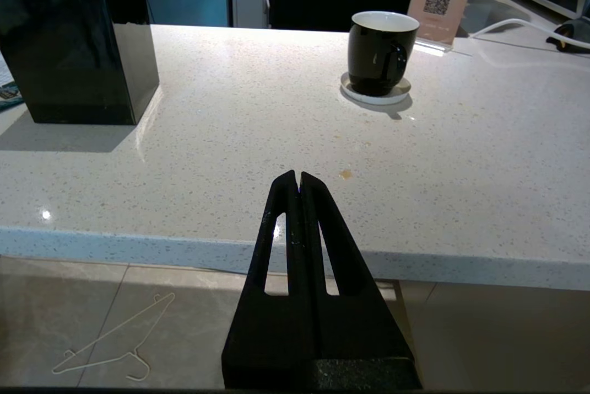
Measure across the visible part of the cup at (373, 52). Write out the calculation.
Actual span ≈ 8.5 cm
Opposite edges: (348, 48), (408, 59)
Span in the image = √((408 − 348)² + (59 − 48)²) = 61 px
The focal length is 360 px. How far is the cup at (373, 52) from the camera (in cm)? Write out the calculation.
Depth = focal length × actual span / span in the image = 360 × 8.5 / 61 = 50.2 cm
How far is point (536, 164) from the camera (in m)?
0.424
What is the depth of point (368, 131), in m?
0.472
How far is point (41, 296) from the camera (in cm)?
124.3
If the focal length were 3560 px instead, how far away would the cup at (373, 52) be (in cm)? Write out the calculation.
Depth = focal length × actual span / span in the image = 3560 × 8.5 / 61 = 496.1 cm
